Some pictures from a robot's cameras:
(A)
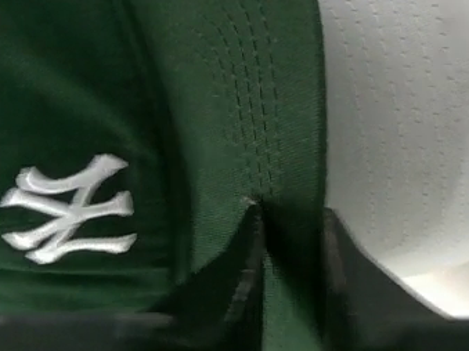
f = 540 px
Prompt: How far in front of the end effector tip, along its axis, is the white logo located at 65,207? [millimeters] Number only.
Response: 9

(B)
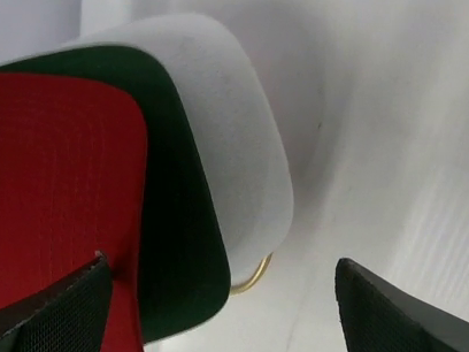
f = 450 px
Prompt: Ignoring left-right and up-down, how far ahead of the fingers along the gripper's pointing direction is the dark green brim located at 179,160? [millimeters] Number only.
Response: 60

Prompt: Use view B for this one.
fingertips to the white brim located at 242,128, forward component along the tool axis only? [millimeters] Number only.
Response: 91

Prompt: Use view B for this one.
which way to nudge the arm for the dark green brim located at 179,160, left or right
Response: left

